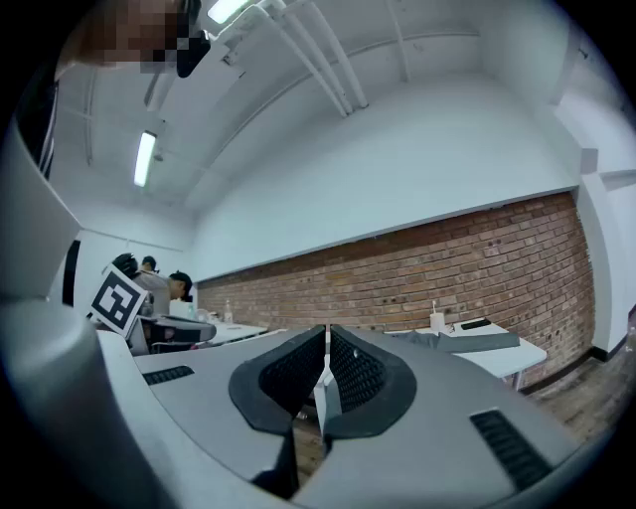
(1) For this image, is the camera closer to the spot at pixel (316, 201) or not, when compared with the spot at pixel (218, 243)? Yes or no?
Solution: Yes
(2) Depth comparison between the spot at pixel (249, 212) and the spot at pixel (358, 265): which is farther?
Solution: That would be the spot at pixel (249, 212).
(3) Is the spot at pixel (356, 190) in excess of 7.8 feet from the lens? Yes or no?
Solution: No
(4) Which has more distance from the camera: the spot at pixel (319, 276) or the spot at pixel (218, 230)?
Solution: That would be the spot at pixel (218, 230).
(5) Any idea how far the spot at pixel (358, 265) is from the spot at pixel (316, 201)?
Solution: About 2.1 feet, straight-line.
(6) Distance, the spot at pixel (356, 190) to the spot at pixel (249, 212)?
Solution: Roughly 4.4 feet.
